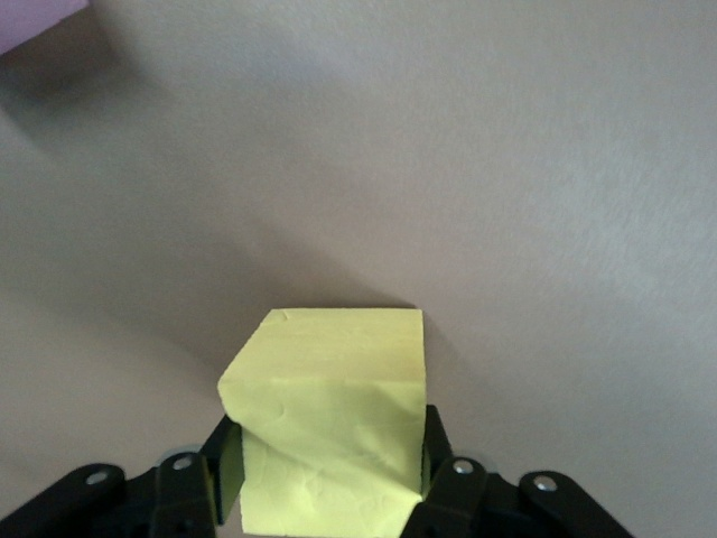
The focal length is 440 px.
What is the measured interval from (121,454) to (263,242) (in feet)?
0.455

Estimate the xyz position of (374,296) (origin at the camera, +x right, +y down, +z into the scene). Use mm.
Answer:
(5, 9, 181)

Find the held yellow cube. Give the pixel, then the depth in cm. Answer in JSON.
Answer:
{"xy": [336, 425], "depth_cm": 12.9}

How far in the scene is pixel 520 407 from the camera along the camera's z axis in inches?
7.36

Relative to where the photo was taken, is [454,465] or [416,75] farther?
[416,75]

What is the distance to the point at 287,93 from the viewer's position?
163 mm

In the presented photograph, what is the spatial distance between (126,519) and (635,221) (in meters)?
0.186

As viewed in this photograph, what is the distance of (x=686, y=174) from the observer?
0.155 metres

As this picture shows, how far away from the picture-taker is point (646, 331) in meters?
0.172

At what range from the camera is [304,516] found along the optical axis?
5.49 inches

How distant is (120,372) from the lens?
206mm

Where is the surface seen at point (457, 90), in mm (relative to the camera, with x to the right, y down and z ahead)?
(34, -66, 156)

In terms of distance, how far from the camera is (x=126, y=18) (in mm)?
162

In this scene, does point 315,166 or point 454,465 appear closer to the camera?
point 454,465

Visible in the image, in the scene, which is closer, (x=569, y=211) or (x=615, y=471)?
(x=569, y=211)

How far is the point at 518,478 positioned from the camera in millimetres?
197

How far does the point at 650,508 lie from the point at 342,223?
0.613 ft

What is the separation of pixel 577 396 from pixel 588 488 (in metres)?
0.048
